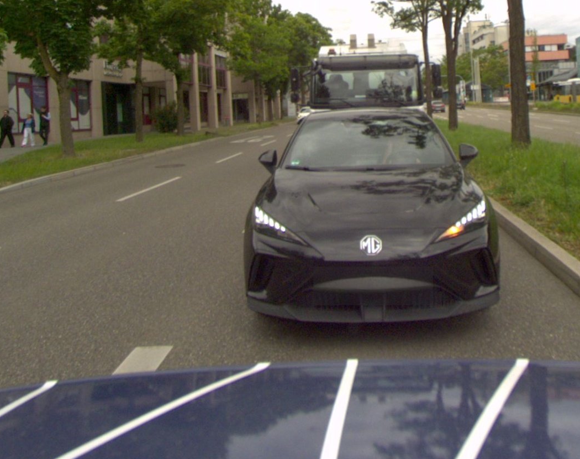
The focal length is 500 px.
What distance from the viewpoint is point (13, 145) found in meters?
24.3

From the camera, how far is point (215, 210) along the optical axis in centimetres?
886

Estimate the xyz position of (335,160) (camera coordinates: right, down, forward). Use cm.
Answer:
(52, -75, 546)

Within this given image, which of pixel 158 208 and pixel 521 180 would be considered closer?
pixel 521 180

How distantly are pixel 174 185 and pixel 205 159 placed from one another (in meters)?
5.36

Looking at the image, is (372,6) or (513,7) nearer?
(513,7)

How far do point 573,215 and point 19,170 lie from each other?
1469cm

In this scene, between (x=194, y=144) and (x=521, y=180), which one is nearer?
(x=521, y=180)

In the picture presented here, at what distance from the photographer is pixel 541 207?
20.4 ft

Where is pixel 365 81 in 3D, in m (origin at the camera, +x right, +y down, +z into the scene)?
(1.63, -3.10, 10.19)

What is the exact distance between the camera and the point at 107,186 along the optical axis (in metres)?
12.3

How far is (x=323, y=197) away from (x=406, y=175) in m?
1.51

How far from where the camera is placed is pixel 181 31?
2641 centimetres

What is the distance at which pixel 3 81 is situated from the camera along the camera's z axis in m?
24.0

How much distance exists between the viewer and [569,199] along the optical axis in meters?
6.45

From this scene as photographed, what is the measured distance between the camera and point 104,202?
1057 centimetres

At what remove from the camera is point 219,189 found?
11.1m

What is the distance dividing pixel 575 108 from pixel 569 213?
117 ft

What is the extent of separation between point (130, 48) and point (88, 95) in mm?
9783

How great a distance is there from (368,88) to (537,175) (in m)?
4.14

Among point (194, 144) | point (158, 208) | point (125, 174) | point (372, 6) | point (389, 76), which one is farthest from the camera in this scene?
point (194, 144)

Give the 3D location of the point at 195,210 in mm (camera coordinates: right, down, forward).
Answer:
(-1538, -380, 8983)

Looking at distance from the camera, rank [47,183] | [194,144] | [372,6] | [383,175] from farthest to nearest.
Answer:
[194,144]
[372,6]
[47,183]
[383,175]
